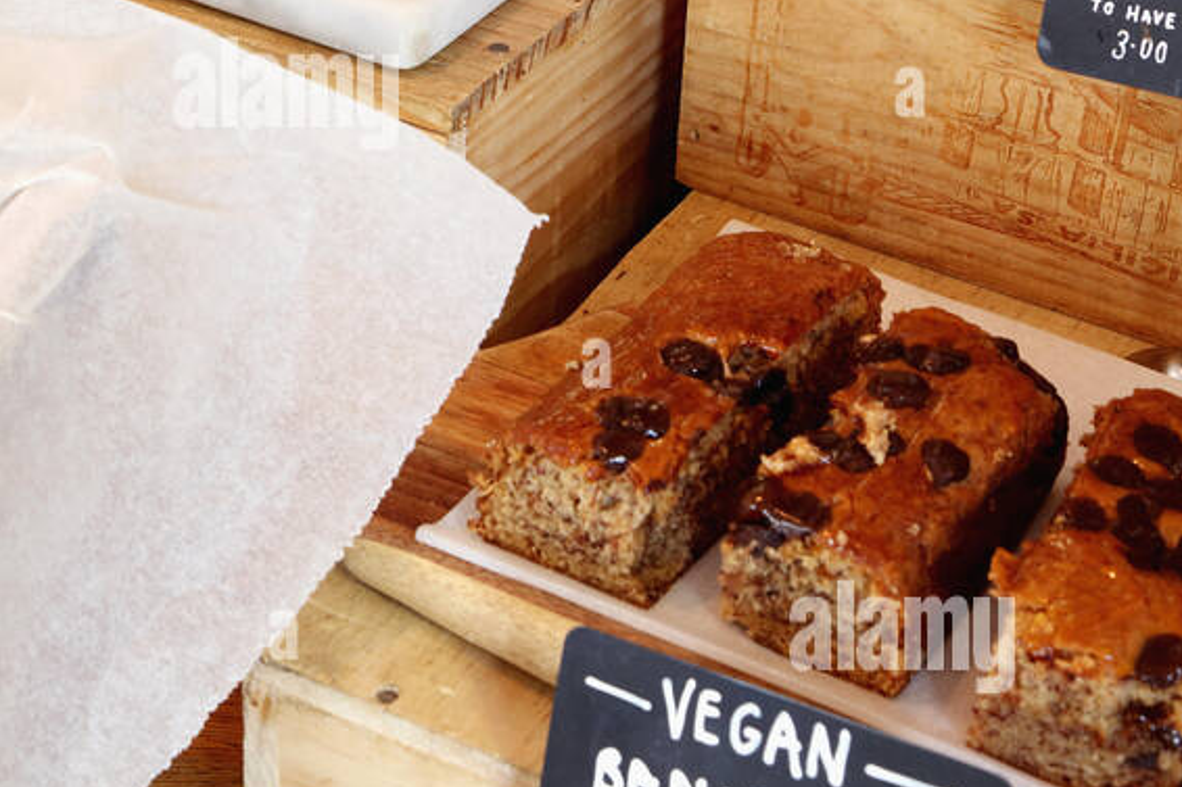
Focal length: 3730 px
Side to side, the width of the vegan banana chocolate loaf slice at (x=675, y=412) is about 4.1 cm.
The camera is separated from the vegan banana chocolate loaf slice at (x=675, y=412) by 78.5 cm.
